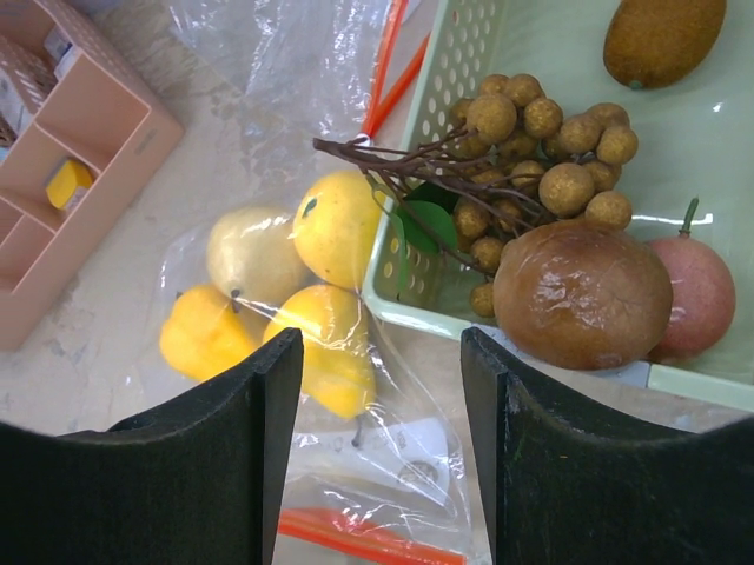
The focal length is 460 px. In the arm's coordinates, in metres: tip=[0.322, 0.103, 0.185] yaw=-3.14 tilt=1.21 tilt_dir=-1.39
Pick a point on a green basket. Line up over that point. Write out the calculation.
Green basket: at (692, 128)
Going straight down, the gripper lands at: (496, 378)
Error right in the image ≈ 0.129 m
Error up in the image ≈ 0.143 m
Image right, in the arm's axes = (cos(yaw), sin(yaw)) = (cos(-3.14), sin(-3.14)) = (-1.000, -0.002)
Image up, in the arm's axes = (-sin(yaw), cos(yaw)) = (0.002, -1.000)
Move = error right × image right + error up × image up = 0.129 × (-1.000, -0.002) + 0.143 × (0.002, -1.000) = (-0.129, -0.143) m
Target = tip + move = (0.322, 0.103) + (-0.129, -0.143) = (0.193, -0.040) m
Length of the move = √((-0.129)² + (-0.143)²) = 0.193 m
Already lined up (within 0.02 m)? 0.193 ≥ 0.02, so no
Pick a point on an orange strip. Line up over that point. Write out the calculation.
Orange strip: at (359, 538)
Going straight down, the gripper lands at: (496, 378)
Error right in the image ≈ -0.099 m
Error up in the image ≈ -0.104 m
Image right, in the arm's axes = (cos(yaw), sin(yaw)) = (cos(-3.14), sin(-3.14)) = (-1.000, -0.002)
Image up, in the arm's axes = (-sin(yaw), cos(yaw)) = (0.002, -1.000)
Move = error right × image right + error up × image up = -0.099 × (-1.000, -0.002) + (-0.104) × (0.002, -1.000) = (0.099, 0.104) m
Target = tip + move = (0.322, 0.103) + (0.099, 0.104) = (0.421, 0.207) m
Length of the move = √(0.099² + 0.104²) = 0.144 m
Already lined up (within 0.02 m)? 0.144 ≥ 0.02, so no
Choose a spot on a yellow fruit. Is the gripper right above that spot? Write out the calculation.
Yellow fruit: at (328, 314)
Going straight down, the gripper lands at: (496, 378)
Error right in the image ≈ -0.088 m
Error up in the image ≈ 0.037 m
Image right, in the arm's axes = (cos(yaw), sin(yaw)) = (cos(-3.14), sin(-3.14)) = (-1.000, -0.002)
Image up, in the arm's axes = (-sin(yaw), cos(yaw)) = (0.002, -1.000)
Move = error right × image right + error up × image up = -0.088 × (-1.000, -0.002) + 0.037 × (0.002, -1.000) = (0.088, -0.037) m
Target = tip + move = (0.322, 0.103) + (0.088, -0.037) = (0.410, 0.066) m
Length of the move = √(0.088² + (-0.037)²) = 0.095 m
Lined up (within 0.02 m)? 0.095 ≥ 0.02, so no
